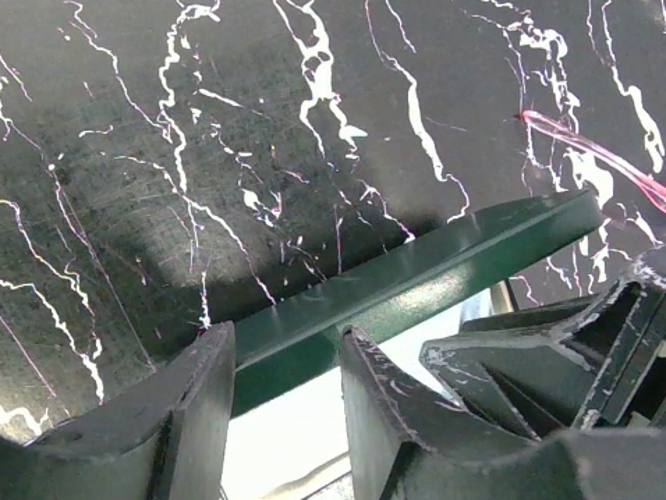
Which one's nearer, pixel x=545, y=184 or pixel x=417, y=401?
Pixel x=417, y=401.
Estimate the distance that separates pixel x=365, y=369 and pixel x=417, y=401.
19 mm.
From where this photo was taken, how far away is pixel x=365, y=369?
110 mm.
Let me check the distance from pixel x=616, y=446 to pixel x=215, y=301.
205 mm.
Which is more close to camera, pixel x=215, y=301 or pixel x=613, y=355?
Pixel x=613, y=355.
